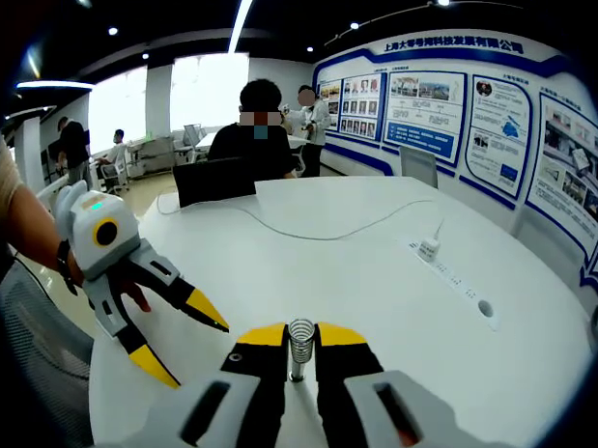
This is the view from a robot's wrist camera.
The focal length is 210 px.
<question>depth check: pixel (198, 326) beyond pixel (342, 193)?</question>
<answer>No</answer>
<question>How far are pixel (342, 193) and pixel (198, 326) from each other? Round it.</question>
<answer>Just about 54cm.</answer>
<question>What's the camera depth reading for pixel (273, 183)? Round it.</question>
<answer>The depth is 67cm.</answer>
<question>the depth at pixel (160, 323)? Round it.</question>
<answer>Roughly 19cm.</answer>
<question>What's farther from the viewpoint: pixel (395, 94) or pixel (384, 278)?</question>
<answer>Pixel (395, 94), it's more distant.</answer>
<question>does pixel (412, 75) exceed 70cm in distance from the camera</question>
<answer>Yes</answer>
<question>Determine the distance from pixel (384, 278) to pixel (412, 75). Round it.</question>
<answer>I get 262cm.</answer>
